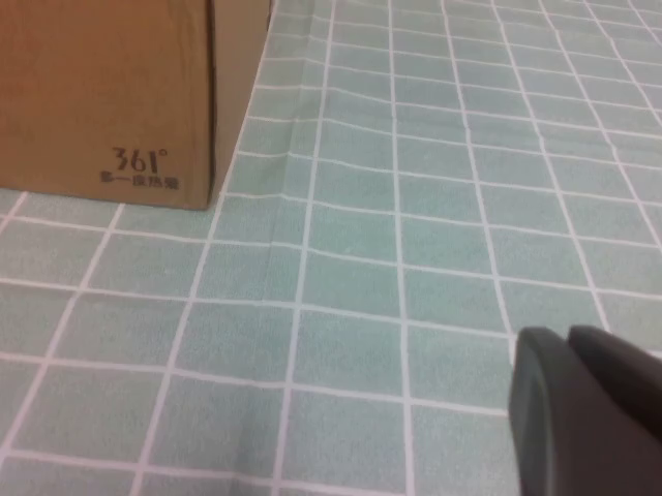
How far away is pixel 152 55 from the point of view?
27.8 centimetres

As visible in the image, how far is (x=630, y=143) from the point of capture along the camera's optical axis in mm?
420

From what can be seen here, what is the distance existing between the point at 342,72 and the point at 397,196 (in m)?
0.138

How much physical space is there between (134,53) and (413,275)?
165 mm

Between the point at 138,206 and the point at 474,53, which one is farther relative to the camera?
the point at 474,53

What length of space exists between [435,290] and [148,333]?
5.34 inches

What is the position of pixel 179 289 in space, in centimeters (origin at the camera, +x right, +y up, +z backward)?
(-6.9, -1.3, -29.1)

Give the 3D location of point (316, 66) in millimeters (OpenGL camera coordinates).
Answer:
(-9, 140, -451)

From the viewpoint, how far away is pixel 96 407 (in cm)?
24.5

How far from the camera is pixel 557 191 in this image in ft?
1.228

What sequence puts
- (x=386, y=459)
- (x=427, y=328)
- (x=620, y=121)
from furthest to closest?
(x=620, y=121) → (x=427, y=328) → (x=386, y=459)

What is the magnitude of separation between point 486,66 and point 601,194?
0.503ft

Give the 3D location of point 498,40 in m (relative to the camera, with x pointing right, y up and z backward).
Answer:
(0.137, 0.179, -0.511)

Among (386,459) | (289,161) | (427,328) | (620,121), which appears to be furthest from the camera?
(620,121)

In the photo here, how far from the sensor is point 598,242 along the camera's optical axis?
345mm

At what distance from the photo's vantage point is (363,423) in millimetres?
251

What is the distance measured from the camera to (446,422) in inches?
10.03

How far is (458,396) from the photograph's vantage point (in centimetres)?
26.4

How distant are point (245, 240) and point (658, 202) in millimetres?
247

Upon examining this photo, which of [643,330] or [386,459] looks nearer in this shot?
[386,459]

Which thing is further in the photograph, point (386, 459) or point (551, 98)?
point (551, 98)

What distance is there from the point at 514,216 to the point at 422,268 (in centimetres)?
7.4

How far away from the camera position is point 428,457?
9.57 inches
